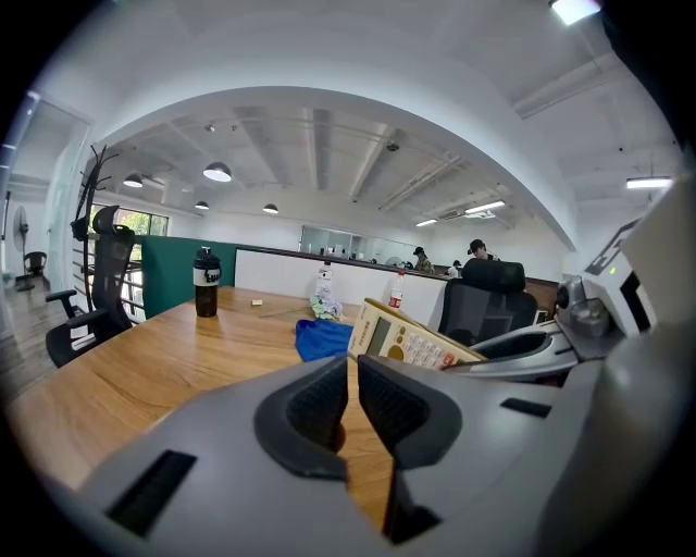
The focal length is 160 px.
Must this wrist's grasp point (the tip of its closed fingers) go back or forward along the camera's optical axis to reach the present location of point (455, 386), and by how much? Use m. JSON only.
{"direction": "back", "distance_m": 0.057}

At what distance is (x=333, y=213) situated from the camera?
5.29m

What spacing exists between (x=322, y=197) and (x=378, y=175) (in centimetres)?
209.7

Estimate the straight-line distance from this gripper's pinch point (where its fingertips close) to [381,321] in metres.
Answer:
0.06

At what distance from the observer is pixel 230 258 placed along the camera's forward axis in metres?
0.76

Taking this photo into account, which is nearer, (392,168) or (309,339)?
(309,339)

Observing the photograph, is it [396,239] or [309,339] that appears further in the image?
[396,239]

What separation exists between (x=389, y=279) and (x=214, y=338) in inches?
32.10

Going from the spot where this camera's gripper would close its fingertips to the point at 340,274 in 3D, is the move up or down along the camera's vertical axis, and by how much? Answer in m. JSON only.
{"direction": "up", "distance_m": 0.069}

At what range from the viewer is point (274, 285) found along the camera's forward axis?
81.3 centimetres

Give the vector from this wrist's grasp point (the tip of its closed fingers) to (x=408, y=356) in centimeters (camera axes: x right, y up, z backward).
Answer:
(4.9, -2.1, -3.1)

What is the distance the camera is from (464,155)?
3.555ft

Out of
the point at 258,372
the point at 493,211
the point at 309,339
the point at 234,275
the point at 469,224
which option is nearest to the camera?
the point at 258,372

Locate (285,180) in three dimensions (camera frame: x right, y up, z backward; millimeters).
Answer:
(-1960, 3058, -4503)

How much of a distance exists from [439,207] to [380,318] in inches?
218.34

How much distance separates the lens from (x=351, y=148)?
3.03 m

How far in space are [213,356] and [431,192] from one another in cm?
512.9

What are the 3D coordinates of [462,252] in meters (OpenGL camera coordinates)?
(3.372, 0.730, -4.234)

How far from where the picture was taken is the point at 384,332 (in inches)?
6.35

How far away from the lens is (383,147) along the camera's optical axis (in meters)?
2.70

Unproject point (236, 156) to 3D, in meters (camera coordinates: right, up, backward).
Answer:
(-2.818, 3.076, -3.093)

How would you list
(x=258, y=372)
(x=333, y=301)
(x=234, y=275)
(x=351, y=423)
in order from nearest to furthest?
(x=351, y=423)
(x=258, y=372)
(x=333, y=301)
(x=234, y=275)

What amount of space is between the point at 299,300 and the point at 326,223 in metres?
4.96

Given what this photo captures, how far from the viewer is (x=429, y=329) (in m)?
0.14

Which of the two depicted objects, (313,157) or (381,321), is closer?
(381,321)

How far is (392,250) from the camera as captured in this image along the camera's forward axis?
5509 millimetres

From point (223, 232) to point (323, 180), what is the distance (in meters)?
3.84
